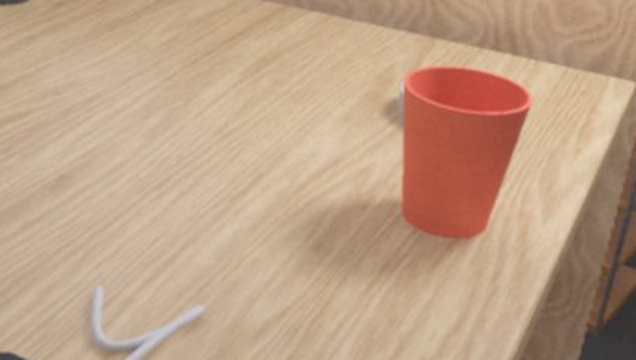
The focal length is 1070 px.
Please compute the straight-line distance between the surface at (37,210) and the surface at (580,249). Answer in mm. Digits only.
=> 708
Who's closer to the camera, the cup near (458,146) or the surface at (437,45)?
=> cup near (458,146)
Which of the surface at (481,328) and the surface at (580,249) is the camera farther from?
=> surface at (580,249)
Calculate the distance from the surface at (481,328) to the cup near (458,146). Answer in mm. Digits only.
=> 127
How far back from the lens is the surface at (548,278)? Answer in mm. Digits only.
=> 749
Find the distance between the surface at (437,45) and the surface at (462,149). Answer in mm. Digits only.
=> 443
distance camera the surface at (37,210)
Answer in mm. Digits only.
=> 741
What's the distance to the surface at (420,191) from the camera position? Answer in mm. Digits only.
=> 768
